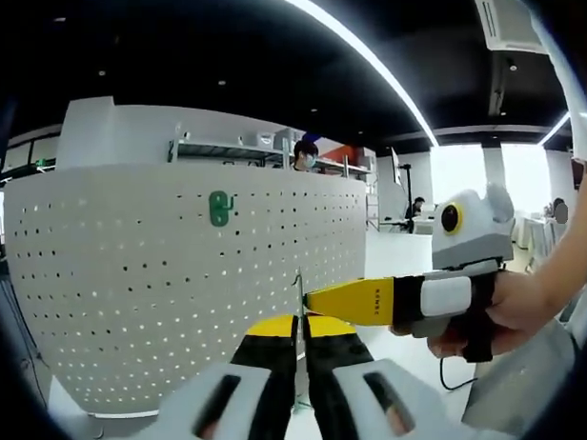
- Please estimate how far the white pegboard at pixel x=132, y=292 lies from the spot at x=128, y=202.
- 10 centimetres.
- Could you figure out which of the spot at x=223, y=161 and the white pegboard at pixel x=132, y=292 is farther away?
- The spot at x=223, y=161.
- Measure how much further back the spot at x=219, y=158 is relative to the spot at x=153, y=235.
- 243 centimetres.
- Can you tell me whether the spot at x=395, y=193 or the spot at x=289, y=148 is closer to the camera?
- The spot at x=289, y=148.
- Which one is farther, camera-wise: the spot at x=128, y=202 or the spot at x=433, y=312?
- The spot at x=128, y=202.
